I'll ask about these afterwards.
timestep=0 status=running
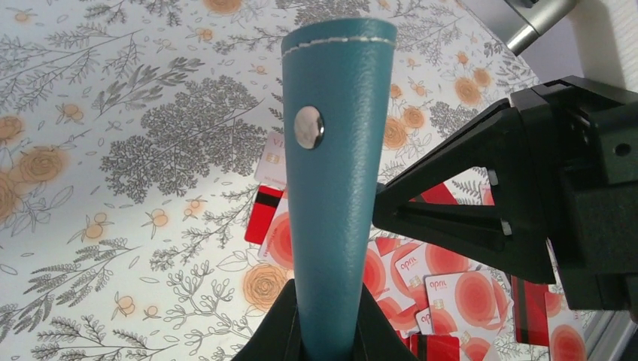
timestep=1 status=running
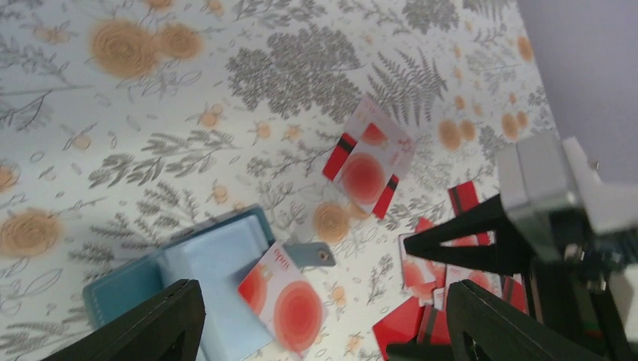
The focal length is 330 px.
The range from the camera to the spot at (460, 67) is 45.6 centimeters.
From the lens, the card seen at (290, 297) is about 26.3 centimeters away.
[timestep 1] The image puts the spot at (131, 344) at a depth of 6.3 centimeters.
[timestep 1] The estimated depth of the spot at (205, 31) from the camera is 27.8 centimeters.
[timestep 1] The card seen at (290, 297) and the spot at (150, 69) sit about 21.0 centimeters from each other.
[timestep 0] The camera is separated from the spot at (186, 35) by 32.8 centimeters.
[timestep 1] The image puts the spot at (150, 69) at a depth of 25.0 centimeters.
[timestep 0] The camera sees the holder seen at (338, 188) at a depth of 5.2 centimeters.
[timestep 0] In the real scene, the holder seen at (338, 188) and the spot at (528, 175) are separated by 9.1 centimeters, point to point.
